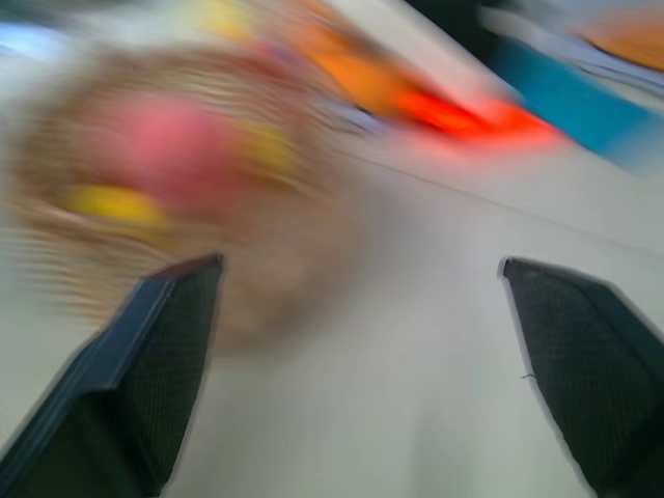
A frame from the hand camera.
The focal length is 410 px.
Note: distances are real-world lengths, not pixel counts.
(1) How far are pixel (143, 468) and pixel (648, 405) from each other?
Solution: 0.075 meters
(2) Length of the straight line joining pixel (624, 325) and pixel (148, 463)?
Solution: 0.078 meters
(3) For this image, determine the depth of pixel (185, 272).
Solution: 0.079 meters
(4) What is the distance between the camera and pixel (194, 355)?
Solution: 0.078 meters
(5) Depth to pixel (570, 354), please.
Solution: 0.075 meters
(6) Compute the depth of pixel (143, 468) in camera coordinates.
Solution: 0.062 meters
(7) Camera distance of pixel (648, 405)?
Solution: 0.057 meters
